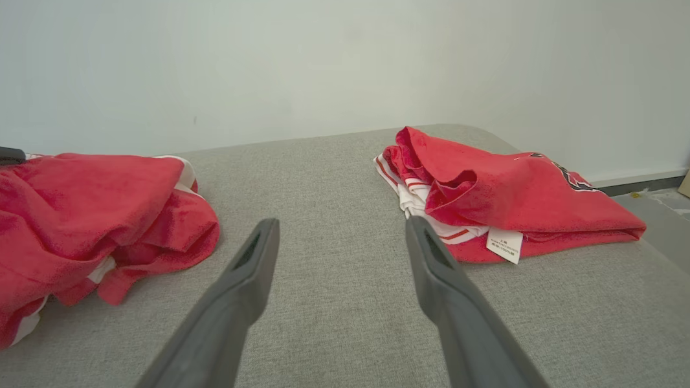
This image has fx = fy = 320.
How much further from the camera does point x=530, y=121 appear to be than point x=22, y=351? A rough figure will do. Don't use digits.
Fifty-three centimetres
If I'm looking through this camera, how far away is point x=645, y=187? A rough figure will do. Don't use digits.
Ninety-two centimetres
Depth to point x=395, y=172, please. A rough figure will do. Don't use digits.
Thirty-four centimetres
